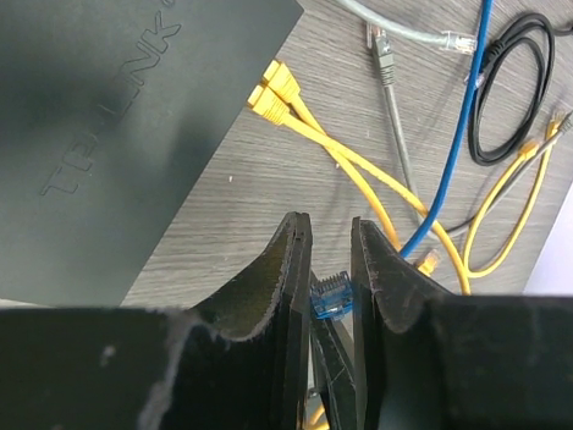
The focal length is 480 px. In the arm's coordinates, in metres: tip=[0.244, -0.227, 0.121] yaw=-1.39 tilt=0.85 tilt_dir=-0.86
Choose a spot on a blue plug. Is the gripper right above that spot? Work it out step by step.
Blue plug: pixel (330, 297)
Where the gripper would land: (192, 149)
Gap right in the image ~ -0.010 m, ignoring height (the point only appears right of the landing spot because of the viewpoint)
Gap up in the image ~ -0.014 m
Image right, in the arm's axes = (cos(yaw), sin(yaw)) = (cos(-1.39), sin(-1.39)) = (0.180, -0.984)
Image up, in the arm's axes = (-sin(yaw), cos(yaw)) = (0.984, 0.180)
Move = gap right * image right + gap up * image up = -0.010 * (0.180, -0.984) + (-0.014) * (0.984, 0.180) = (-0.016, 0.007) m
New position = tip + move = (0.244, -0.227) + (-0.016, 0.007) = (0.228, -0.220) m
Distance to move = sqrt((-0.016)**2 + 0.007**2) = 0.017 m
Lined up (within 0.02 m)? 0.017 < 0.02, so yes
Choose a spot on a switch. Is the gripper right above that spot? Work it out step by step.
Switch: pixel (72, 95)
Where the gripper would land: (192, 149)
Gap right in the image ~ -0.041 m
Gap up in the image ~ 0.033 m
Image right, in the arm's axes = (cos(yaw), sin(yaw)) = (cos(-1.39), sin(-1.39)) = (0.180, -0.984)
Image up, in the arm's axes = (-sin(yaw), cos(yaw)) = (0.984, 0.180)
Move = gap right * image right + gap up * image up = -0.041 * (0.180, -0.984) + 0.033 * (0.984, 0.180) = (0.025, 0.046) m
New position = tip + move = (0.244, -0.227) + (0.025, 0.046) = (0.269, -0.181) m
Distance to move = sqrt(0.025**2 + 0.046**2) = 0.052 m
Lined up (within 0.02 m)? 0.052 >= 0.02, so no
